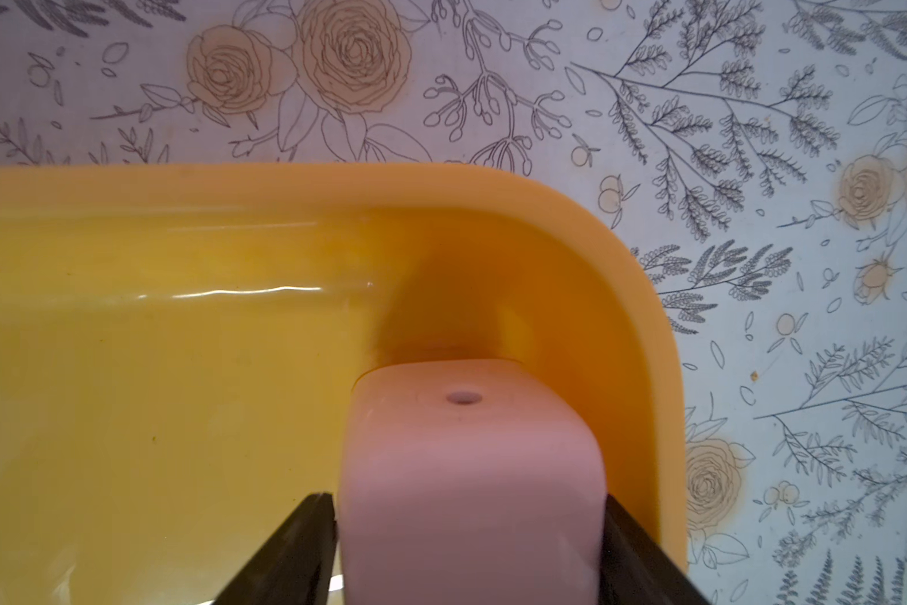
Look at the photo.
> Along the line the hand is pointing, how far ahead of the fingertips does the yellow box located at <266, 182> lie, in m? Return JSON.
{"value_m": 0.007}
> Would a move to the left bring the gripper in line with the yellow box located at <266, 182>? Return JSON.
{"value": true}
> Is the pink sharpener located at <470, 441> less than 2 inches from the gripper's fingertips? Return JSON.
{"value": true}
